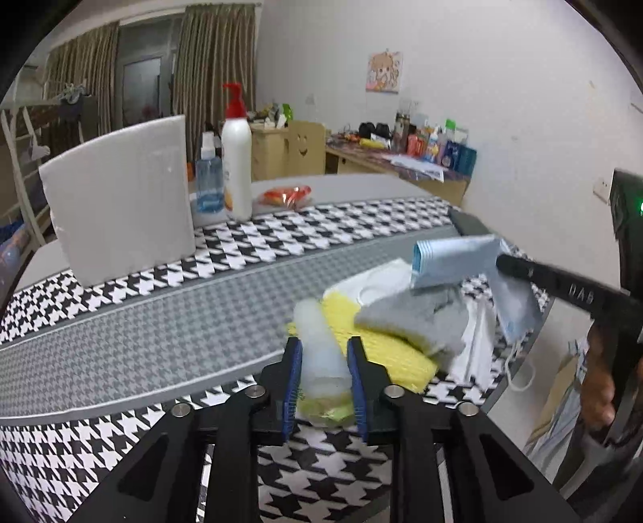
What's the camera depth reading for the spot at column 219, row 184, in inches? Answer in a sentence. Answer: The estimated depth of the spot at column 219, row 184 from the camera is 13.1 inches.
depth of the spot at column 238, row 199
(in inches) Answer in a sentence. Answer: The spot at column 238, row 199 sits 12.2 inches from the camera.
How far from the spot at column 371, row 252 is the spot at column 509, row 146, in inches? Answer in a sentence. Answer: Measured point to point, the spot at column 509, row 146 and the spot at column 371, row 252 are 41.2 inches apart.
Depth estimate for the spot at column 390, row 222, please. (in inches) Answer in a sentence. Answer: Along the camera's viewing axis, the spot at column 390, row 222 is 14.9 inches out.
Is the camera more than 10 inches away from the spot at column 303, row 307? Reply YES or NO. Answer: NO
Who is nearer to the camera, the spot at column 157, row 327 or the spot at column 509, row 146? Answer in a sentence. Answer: Of the spot at column 509, row 146 and the spot at column 157, row 327, the one nearer the lens is the spot at column 157, row 327.
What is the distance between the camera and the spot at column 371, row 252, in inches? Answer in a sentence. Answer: The range from the camera to the spot at column 371, row 252 is 11.9 inches.
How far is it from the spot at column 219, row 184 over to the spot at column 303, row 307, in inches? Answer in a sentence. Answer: From the spot at column 219, row 184 to the spot at column 303, row 307 it is 10.8 inches.
